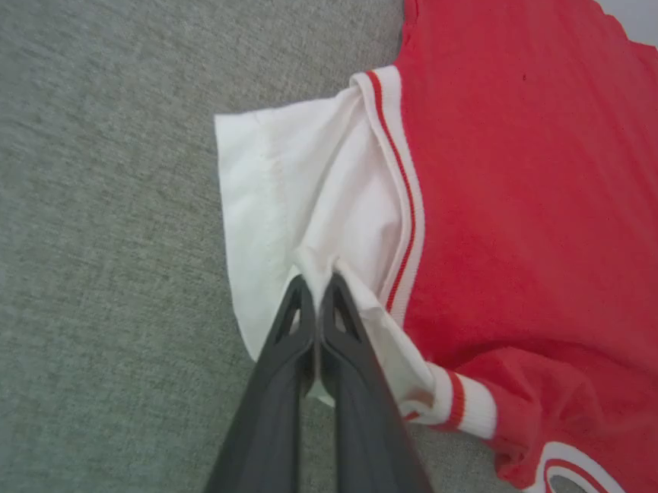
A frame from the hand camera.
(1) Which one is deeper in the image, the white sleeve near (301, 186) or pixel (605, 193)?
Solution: Pixel (605, 193)
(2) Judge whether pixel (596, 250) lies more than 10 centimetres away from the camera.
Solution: Yes
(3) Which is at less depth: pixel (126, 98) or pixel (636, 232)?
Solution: Pixel (126, 98)
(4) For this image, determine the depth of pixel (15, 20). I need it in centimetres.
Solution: ~9.7 centimetres
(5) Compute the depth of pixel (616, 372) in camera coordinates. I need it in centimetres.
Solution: ~19.1 centimetres
